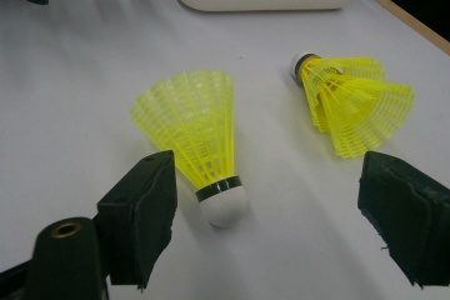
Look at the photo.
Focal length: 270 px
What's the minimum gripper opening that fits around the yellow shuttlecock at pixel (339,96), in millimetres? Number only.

62

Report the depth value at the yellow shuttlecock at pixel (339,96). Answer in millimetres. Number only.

194

